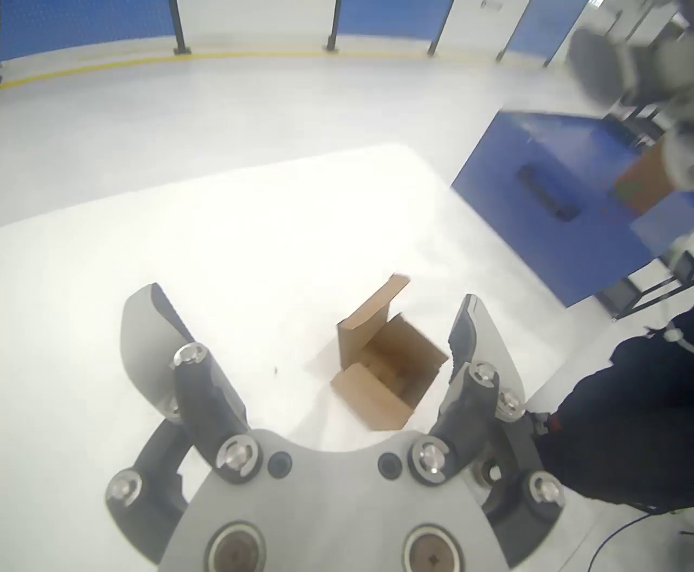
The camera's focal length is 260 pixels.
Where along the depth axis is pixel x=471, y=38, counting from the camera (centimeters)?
Approx. 311.9 cm.

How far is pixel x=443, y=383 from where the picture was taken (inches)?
Approx. 14.3 in.

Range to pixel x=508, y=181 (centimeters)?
Approx. 53.3 cm.

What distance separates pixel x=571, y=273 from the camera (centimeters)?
Approx. 46.4 cm.

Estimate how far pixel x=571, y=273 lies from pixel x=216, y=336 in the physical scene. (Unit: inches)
Approx. 24.3 in.

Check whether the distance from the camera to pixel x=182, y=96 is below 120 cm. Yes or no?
No.

